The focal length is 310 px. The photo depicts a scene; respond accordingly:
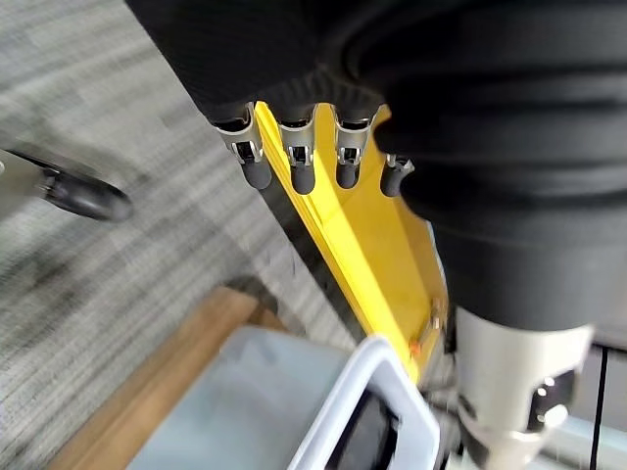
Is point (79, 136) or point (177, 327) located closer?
point (79, 136)

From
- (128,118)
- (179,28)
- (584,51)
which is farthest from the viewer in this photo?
(128,118)

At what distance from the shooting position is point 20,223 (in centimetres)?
47.0

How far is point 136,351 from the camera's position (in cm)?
57.7

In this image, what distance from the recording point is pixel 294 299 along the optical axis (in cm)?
84.1

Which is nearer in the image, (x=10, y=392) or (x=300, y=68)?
(x=300, y=68)

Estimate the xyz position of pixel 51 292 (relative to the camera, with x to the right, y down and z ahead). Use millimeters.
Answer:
(-435, 64, 497)

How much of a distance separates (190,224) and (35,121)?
0.28 m

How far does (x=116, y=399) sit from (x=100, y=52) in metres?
0.62

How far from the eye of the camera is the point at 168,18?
63 millimetres

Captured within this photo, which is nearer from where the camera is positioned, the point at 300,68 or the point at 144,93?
the point at 300,68

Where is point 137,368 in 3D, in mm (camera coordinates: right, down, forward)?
(-344, 219, 581)

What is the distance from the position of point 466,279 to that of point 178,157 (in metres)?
0.67

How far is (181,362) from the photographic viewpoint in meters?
0.55

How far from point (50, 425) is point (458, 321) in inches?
27.18

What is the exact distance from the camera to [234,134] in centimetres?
13.1

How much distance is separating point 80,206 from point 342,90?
1.893 ft

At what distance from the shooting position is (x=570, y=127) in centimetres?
4.3

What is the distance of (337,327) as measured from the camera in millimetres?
984

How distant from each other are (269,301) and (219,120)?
0.70 metres

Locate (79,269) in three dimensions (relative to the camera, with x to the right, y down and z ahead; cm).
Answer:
(-40.6, 2.9, 52.0)

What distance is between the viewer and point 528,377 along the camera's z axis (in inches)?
2.53

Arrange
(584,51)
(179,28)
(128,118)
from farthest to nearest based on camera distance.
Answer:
(128,118) > (179,28) > (584,51)
